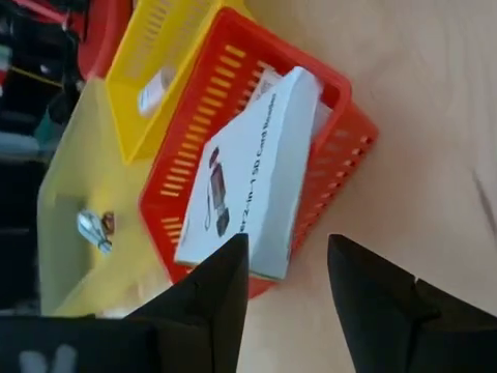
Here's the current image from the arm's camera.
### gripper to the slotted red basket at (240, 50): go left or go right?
Should be left.

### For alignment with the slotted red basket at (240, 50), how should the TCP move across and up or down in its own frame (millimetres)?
It's 15 mm to the left and 66 mm up in the gripper's frame.

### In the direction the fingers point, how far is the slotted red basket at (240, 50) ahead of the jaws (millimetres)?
I'd say 120 mm.

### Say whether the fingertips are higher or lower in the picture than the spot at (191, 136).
In the picture, the fingertips appear lower than the spot at (191, 136).

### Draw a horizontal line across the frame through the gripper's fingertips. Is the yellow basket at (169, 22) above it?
Yes.

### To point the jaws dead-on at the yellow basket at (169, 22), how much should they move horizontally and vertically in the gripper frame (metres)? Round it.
The sideways and vertical offset from the gripper's axis to the yellow basket at (169, 22) is 0.08 m to the left and 0.09 m up.

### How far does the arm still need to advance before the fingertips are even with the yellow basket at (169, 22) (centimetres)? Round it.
Approx. 23 cm.

